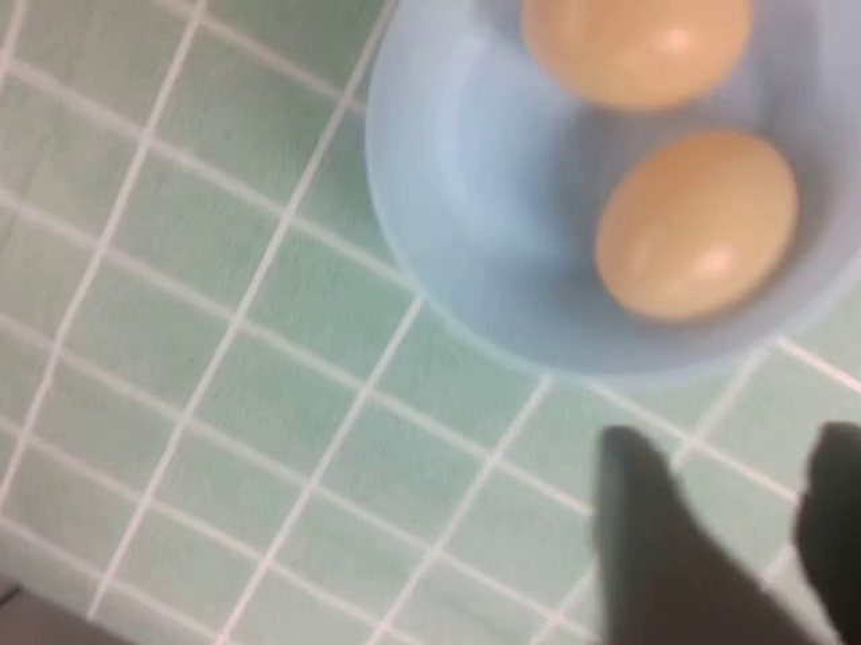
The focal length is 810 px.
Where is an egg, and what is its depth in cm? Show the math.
Position in the image: (697, 227)
Endpoints: (659, 151), (736, 303)
Apparent size = sqrt((736 - 659)^2 + (303 - 151)^2) = 170 px
True size ≈ 4.2 cm
Distance = focal length * true size / apparent size = 810 * 4.2 / 170 = 20.0 cm
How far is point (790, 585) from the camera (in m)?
0.27
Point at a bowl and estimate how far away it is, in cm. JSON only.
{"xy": [494, 168], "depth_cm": 23.4}
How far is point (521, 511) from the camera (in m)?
0.27
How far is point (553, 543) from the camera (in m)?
0.27
